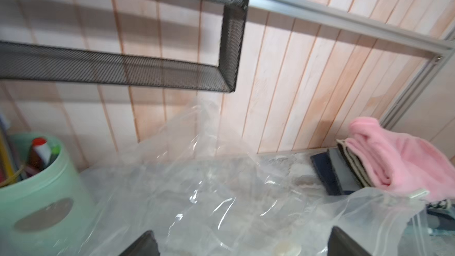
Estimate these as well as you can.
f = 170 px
<question>The green pencil cup: left or right of the hand?
(A) left
(B) right</question>
<answer>A</answer>
<question>How far does the hand need to go straight ahead to be even with the green pencil cup?
(A) 0.181m
(B) 0.108m</question>
<answer>B</answer>
